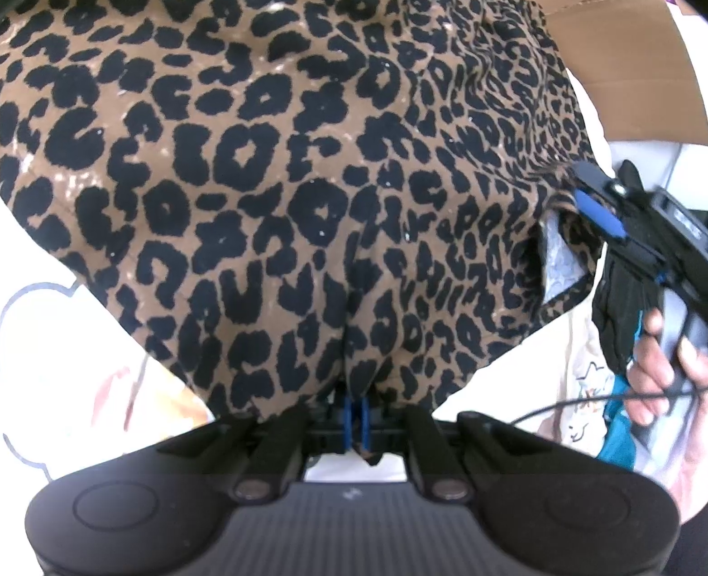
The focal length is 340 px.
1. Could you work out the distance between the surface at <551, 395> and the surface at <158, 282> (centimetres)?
34.4
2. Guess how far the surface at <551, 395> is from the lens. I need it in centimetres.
28.7
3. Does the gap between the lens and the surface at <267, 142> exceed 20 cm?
nope
